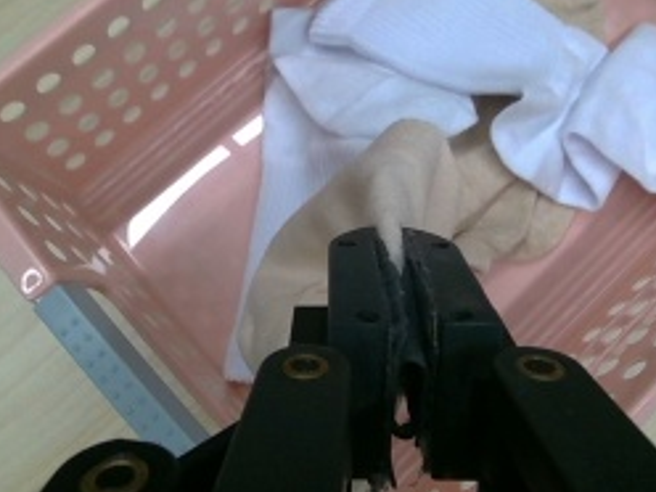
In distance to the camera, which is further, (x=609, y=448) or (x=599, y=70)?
(x=599, y=70)

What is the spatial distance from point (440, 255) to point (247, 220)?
0.160 metres

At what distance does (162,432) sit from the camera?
0.530 feet

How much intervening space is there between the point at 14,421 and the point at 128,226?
0.095 metres

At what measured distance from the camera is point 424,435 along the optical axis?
0.275 ft

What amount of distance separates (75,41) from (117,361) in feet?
0.345

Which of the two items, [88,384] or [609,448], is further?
[88,384]

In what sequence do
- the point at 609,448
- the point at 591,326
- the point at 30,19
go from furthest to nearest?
the point at 30,19
the point at 591,326
the point at 609,448

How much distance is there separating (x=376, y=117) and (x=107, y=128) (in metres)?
0.110

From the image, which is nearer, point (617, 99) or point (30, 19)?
point (617, 99)

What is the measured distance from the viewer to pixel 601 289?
0.818 ft

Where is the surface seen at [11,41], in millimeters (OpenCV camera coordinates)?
(-148, -96, 272)

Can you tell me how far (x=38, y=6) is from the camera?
0.275 meters

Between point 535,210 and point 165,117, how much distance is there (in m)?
0.167

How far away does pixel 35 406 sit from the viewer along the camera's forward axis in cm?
24.4

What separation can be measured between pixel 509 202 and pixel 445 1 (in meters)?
0.092

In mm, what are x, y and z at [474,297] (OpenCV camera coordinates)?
(22, 8, 87)

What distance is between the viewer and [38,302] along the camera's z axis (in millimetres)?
168

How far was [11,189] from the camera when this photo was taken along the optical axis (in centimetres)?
19.1

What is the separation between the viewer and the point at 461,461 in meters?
0.081

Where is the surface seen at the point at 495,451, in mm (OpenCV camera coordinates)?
(22, 27, 75)

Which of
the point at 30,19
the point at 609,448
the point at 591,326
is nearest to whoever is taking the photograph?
the point at 609,448

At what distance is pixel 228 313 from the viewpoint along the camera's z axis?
0.816 feet
